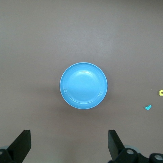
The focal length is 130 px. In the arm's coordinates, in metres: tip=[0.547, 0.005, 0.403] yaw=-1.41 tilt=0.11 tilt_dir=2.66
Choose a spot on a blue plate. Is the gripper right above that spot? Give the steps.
Blue plate: at (83, 86)
Going straight down, the gripper lands at: (81, 81)
Error right in the image ≈ 0.008 m
Error up in the image ≈ -0.022 m
Image right, in the arm's axes = (cos(yaw), sin(yaw)) = (cos(-1.41), sin(-1.41)) = (0.160, -0.987)
Image up, in the arm's axes = (-sin(yaw), cos(yaw)) = (0.987, 0.160)
Move = error right × image right + error up × image up = 0.008 × (0.160, -0.987) + (-0.022) × (0.987, 0.160) = (-0.020, -0.011) m
Goal = tip + move = (0.547, 0.005) + (-0.020, -0.011) = (0.527, -0.006) m
Distance to move = √((-0.020)² + (-0.011)²) = 0.023 m
Lined up (within 0.02 m)? 0.023 ≥ 0.02, so no
